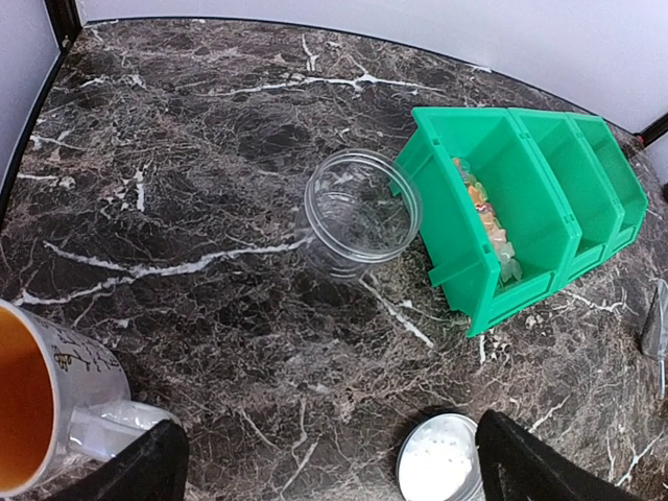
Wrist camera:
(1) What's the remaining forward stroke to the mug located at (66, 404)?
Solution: Around 1.1 cm
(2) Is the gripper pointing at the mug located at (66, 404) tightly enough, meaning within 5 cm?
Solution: No
